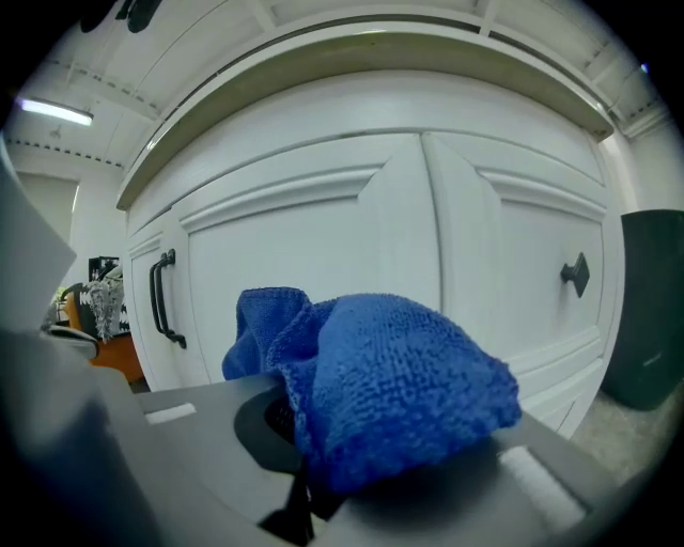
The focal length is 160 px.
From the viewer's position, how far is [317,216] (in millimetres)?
108

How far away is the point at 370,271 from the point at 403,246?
0.088 ft

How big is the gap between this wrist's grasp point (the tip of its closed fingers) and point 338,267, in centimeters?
5.8

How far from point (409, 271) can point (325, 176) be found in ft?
0.286

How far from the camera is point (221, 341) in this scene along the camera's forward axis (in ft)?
0.435

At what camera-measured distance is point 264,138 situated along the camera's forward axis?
0.112m

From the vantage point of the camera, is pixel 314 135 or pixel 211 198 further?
pixel 211 198

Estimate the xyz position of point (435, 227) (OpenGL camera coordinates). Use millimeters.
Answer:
(59, 31, -93)

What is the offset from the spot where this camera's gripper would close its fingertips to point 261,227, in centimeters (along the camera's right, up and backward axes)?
(-5.8, 9.2, -1.1)

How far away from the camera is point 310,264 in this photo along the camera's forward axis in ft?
0.363

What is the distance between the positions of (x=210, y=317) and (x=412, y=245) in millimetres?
194

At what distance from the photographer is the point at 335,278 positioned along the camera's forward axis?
0.353 feet

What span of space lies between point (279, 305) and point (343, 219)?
0.223 ft

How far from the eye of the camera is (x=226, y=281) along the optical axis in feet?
0.419

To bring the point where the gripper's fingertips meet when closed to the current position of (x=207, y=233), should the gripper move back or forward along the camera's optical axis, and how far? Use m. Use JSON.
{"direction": "forward", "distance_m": 0.025}

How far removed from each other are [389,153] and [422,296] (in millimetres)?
100

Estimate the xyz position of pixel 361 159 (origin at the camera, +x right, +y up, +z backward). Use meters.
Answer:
(0.013, 0.081, -0.098)

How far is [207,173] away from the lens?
127 millimetres

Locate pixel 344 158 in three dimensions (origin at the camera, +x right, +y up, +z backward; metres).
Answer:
(0.001, 0.083, -0.100)

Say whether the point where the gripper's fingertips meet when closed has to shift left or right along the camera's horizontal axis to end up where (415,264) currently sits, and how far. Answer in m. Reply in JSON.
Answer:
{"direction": "right", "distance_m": 0.053}

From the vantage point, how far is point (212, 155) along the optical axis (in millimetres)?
125

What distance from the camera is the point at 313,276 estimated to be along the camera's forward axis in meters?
0.111

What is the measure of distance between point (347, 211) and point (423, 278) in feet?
0.218

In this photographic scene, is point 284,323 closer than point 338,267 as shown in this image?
Yes

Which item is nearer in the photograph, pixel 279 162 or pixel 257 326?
pixel 257 326
